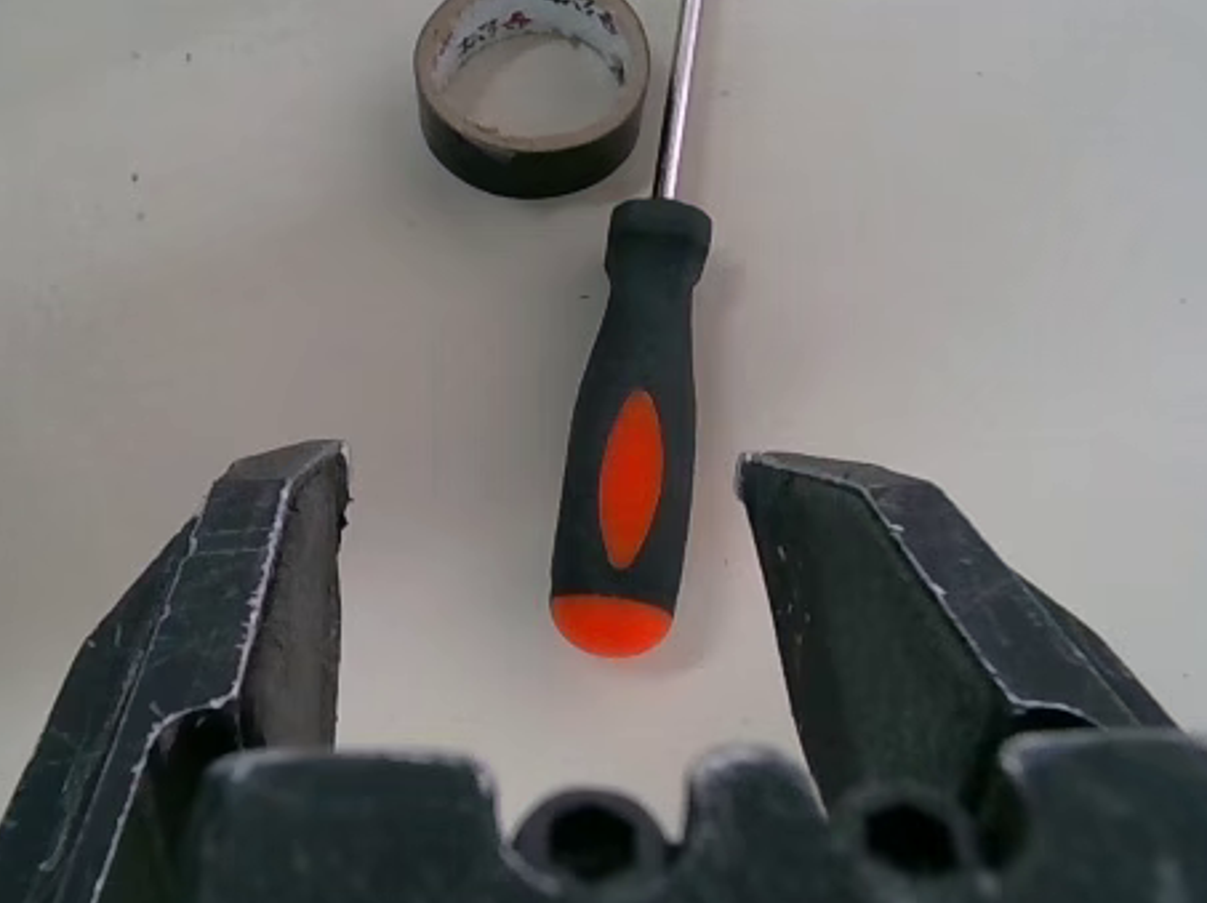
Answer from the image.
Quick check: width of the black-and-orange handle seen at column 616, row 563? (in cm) 2.3 cm
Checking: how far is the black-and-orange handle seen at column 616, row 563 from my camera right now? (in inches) 7.5 in
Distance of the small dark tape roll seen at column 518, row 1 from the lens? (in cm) 24.4 cm
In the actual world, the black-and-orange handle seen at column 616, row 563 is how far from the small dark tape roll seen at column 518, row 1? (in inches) 5.4 in
